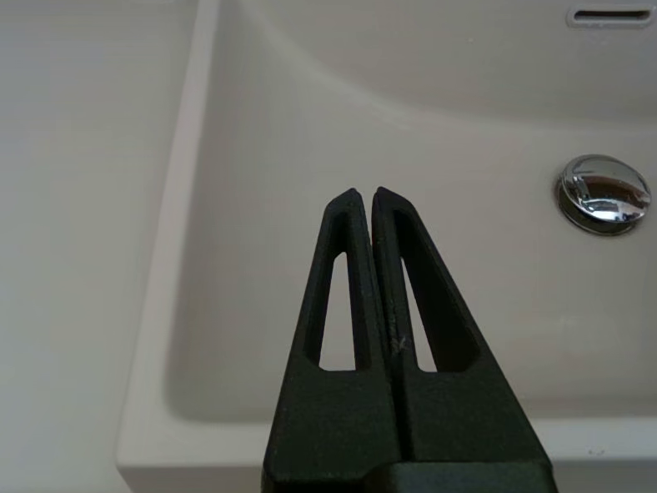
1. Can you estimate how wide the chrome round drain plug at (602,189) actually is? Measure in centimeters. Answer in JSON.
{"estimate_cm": 6.9}
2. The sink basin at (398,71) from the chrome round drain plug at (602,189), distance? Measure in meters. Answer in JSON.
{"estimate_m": 0.191}
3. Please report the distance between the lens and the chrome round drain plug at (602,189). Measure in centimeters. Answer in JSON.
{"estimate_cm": 43.4}
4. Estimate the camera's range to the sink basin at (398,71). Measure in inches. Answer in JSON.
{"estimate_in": 17.9}
